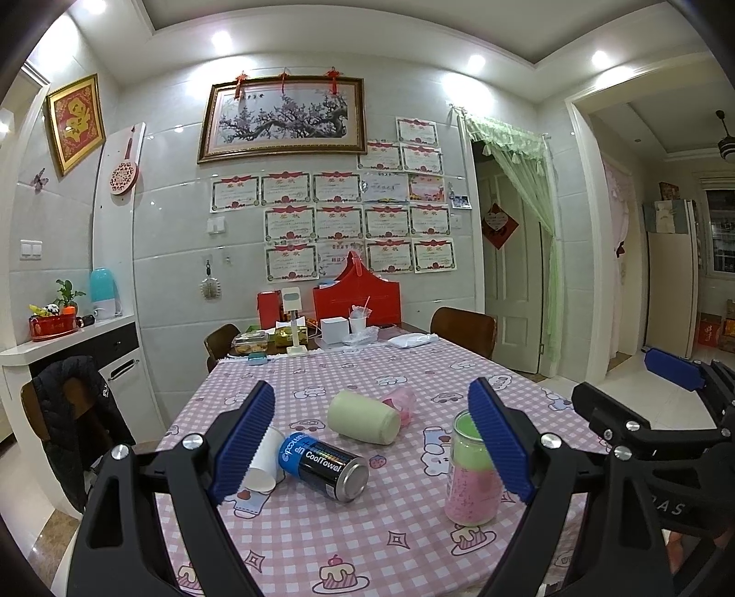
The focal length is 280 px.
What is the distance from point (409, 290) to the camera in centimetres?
160.4

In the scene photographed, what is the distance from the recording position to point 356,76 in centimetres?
136.6

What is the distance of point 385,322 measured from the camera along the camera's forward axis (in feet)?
4.480

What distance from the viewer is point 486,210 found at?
7.740 ft

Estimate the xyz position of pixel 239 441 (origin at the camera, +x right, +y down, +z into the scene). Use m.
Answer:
(-0.045, 0.046, 0.082)

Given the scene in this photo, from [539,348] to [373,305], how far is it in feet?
5.644

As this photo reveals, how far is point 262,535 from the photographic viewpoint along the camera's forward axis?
22.7cm

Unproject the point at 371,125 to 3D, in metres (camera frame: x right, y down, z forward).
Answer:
(0.011, -1.075, 1.436)

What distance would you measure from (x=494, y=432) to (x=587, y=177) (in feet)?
7.901

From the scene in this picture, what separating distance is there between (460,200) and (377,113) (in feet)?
2.479

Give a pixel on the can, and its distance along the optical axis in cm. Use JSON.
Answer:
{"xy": [323, 464], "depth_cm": 29.8}

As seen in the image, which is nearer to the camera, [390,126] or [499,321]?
[390,126]

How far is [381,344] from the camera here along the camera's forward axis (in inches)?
40.42

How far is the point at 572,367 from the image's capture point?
6.224ft

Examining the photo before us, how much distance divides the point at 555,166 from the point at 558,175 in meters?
0.084

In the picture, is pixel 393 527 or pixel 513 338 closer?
pixel 393 527

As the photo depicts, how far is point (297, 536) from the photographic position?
233mm
